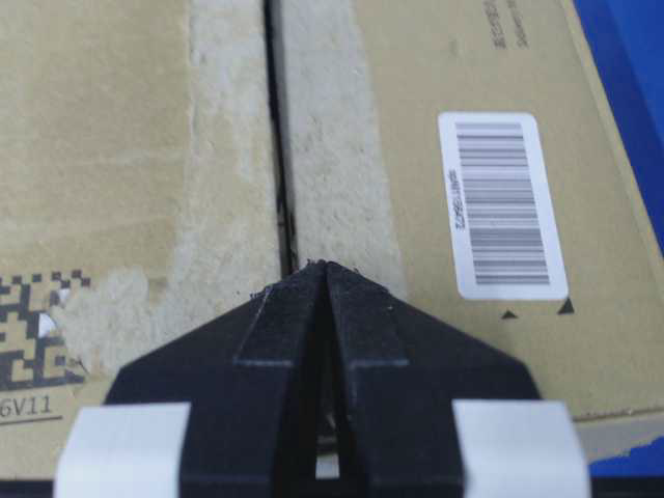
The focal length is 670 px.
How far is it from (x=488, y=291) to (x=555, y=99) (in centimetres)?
6.3

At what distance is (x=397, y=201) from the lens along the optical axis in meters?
0.171

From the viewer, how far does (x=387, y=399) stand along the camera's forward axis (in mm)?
89

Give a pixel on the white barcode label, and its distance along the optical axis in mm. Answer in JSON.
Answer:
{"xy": [503, 202], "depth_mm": 172}

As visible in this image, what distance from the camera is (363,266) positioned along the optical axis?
0.163m

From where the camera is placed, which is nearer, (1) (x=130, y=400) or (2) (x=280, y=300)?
(1) (x=130, y=400)

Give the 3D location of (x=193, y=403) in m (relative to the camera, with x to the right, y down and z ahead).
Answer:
(-0.017, 0.018, 0.086)

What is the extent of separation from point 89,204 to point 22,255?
0.020 metres

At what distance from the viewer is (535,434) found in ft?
0.259

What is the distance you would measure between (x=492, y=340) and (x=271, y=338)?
0.222 feet

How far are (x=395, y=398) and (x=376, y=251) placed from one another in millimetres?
79

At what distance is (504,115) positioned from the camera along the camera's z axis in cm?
18.3

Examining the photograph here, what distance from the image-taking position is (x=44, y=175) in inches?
6.76

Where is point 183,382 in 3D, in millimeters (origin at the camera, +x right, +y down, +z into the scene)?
(-20, 17, 92)

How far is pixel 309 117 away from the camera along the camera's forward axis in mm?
181

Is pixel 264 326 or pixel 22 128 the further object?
pixel 22 128

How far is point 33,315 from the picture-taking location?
15.5cm

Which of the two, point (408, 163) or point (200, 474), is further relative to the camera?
point (408, 163)
